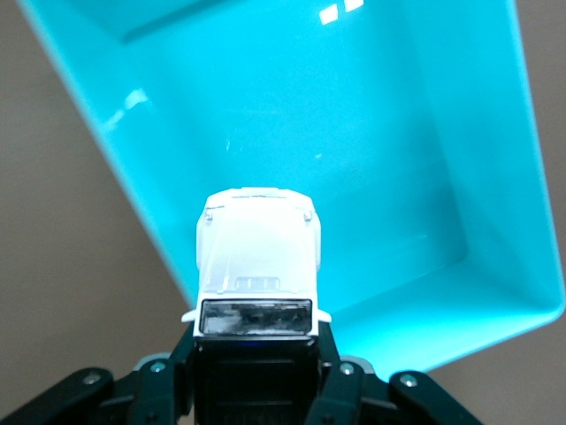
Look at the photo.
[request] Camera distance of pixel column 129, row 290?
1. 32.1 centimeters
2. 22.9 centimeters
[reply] 1
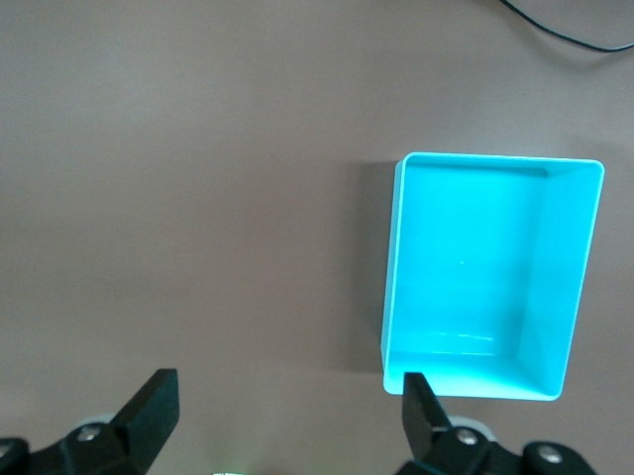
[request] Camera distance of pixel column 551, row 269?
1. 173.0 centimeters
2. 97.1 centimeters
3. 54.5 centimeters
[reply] 3
